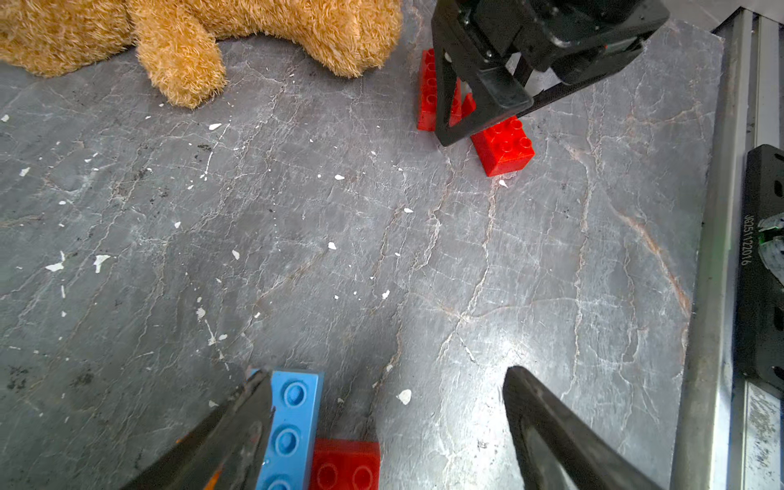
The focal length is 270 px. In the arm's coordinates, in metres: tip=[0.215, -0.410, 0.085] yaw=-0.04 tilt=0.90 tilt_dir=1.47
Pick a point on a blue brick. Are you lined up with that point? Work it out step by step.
Blue brick: pixel (295, 385)
Where the gripper would land if it went straight down: (383, 380)
Error right in the picture ≈ -0.041 m
Error up in the picture ≈ 0.000 m
Picture right, in the arm's axes = (cos(yaw), sin(yaw)) = (cos(-0.04), sin(-0.04)) = (0.999, -0.040)
Picture up, in the arm's axes = (-sin(yaw), cos(yaw)) = (0.040, 0.999)
Move = error right × picture right + error up × picture up = -0.041 × (0.999, -0.040) + 0.000 × (0.040, 0.999) = (-0.041, 0.002) m
Target = tip + move = (0.215, -0.410) + (-0.041, 0.002) = (0.174, -0.408) m
Length of the move = √((-0.041)² + 0.002²) = 0.041 m
Lined up (within 0.02 m)? 0.041 ≥ 0.02, so no
